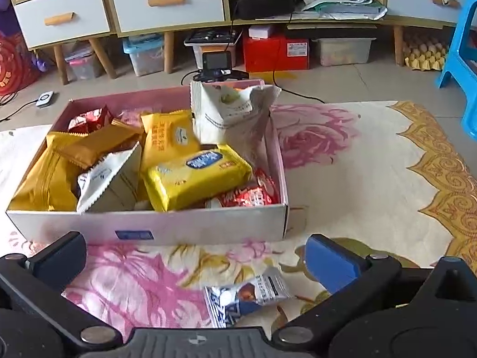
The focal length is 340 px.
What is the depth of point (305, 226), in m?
0.283
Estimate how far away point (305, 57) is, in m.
1.111
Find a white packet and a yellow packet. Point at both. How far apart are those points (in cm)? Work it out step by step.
White packet: at (229, 116), depth ≈ 29.7 cm
Yellow packet: at (183, 181), depth ≈ 26.5 cm
Difference across the image ≈ 6.8 cm
Depth difference = 29.7 - 26.5 = 3.2 cm
Total distance = √(difference across the image² + depth difference²) = √(6.8² + 3.2²) = 7.5 cm
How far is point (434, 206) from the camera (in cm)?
26.9
